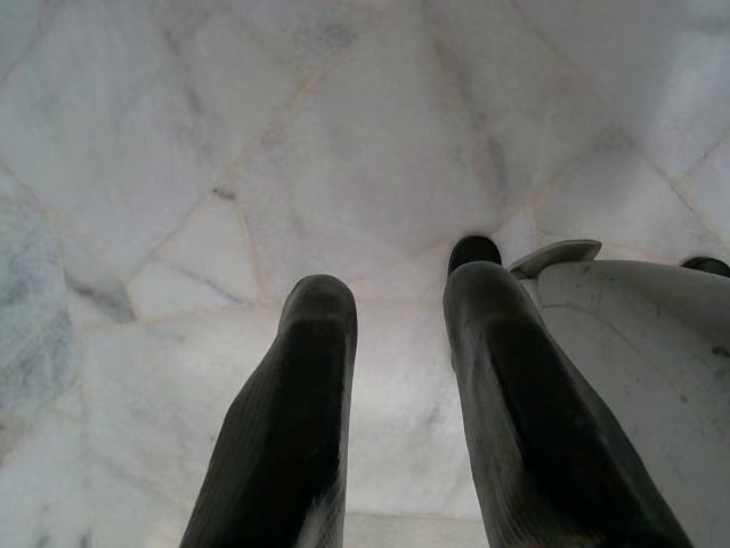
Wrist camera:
A straight line from the pale marble floor seen at (342, 137) to the spot at pixel (129, 339) would be 42.5cm long.
A straight line from the spot at pixel (380, 223) to the spot at pixel (59, 34) would be 51.5cm long.
A straight line from the spot at pixel (35, 119) to the spot at pixel (253, 17) would be 34.1cm long.
A straight line from the spot at pixel (469, 436) to the spot at pixel (139, 265) would be 67.5cm long.
Measured from the camera, the pale marble floor seen at (342, 137) is 61.0cm away.
From the viewpoint of this photo, the spot at pixel (253, 17) is 61.0cm away.
Measured from the camera, the closer of the spot at pixel (129, 339) and the spot at pixel (469, 436) is the spot at pixel (469, 436).
